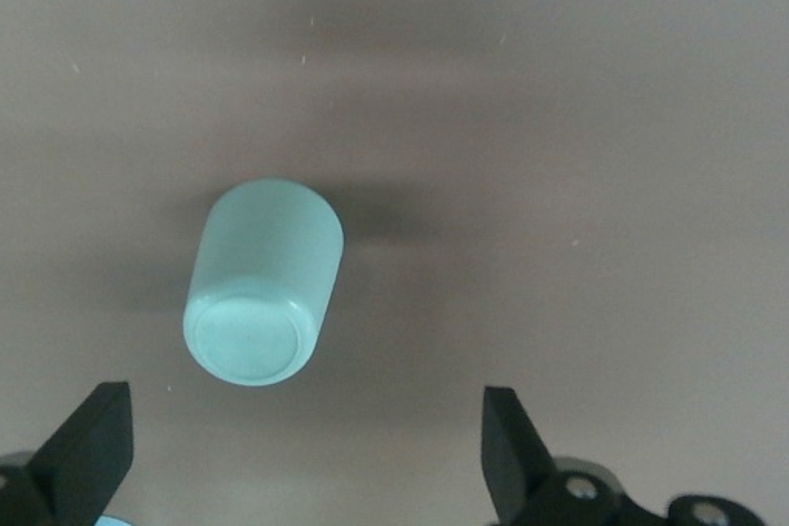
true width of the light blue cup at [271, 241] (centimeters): 6.2
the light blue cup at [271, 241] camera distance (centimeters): 26.5
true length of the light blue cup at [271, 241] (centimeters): 10.2
